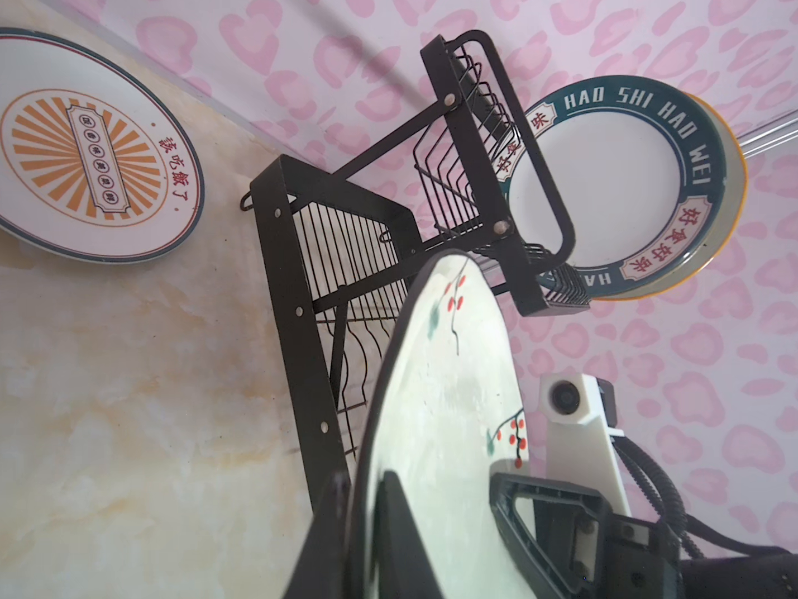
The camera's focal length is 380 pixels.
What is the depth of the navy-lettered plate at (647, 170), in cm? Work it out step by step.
Real size: about 19.4 cm
Edge pixels: (616, 75), (677, 282)
Apparent size = sqrt((677 - 616)^2 + (282 - 75)^2) = 216 px
Distance from the camera = focal length * real size / apparent size = 380 * 19.4 / 216 = 34.1 cm
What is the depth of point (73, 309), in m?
0.254
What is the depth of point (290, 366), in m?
0.342
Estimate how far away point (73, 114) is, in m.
0.299
